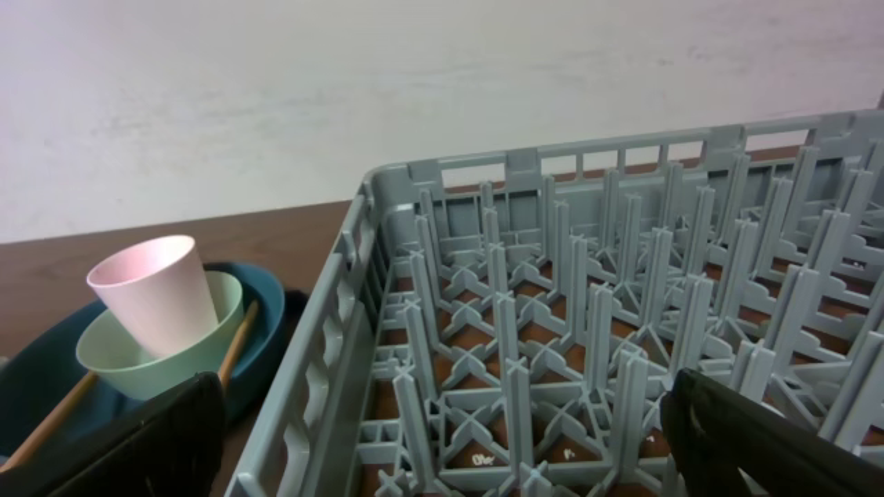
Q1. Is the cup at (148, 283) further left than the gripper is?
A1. Yes.

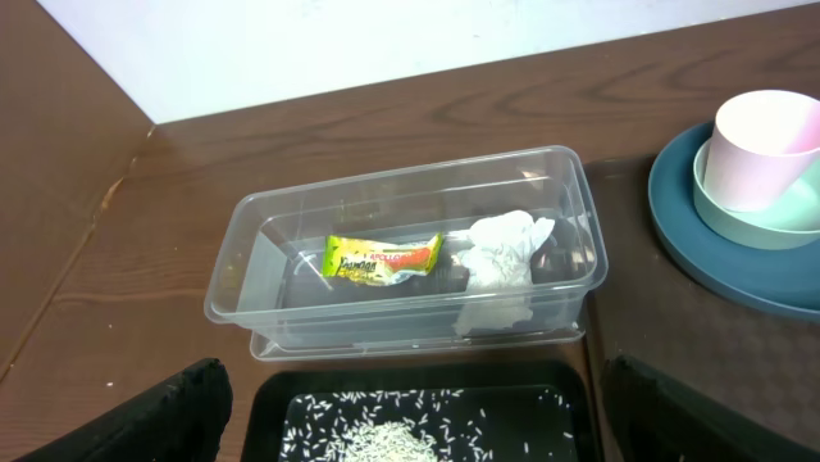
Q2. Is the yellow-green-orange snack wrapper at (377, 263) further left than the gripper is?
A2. Yes.

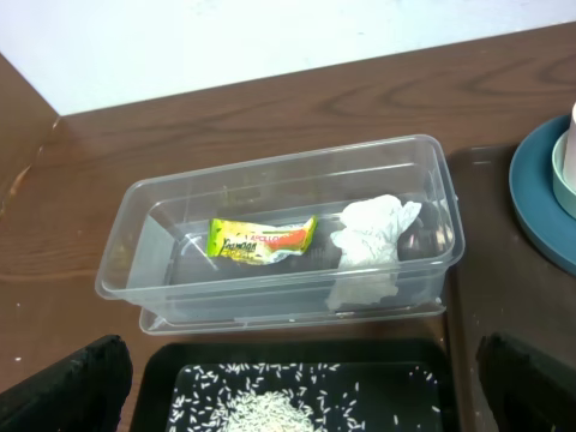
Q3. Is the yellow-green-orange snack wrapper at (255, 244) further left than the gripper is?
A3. Yes.

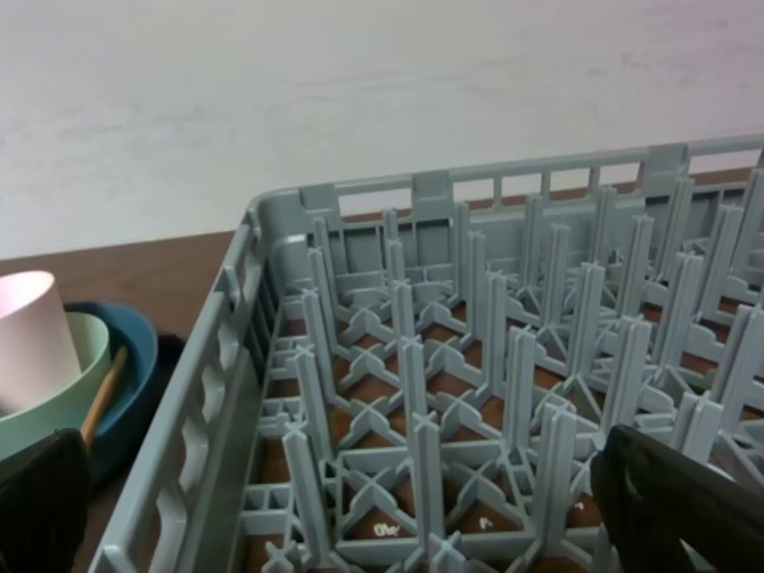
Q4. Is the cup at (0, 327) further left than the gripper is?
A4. Yes.

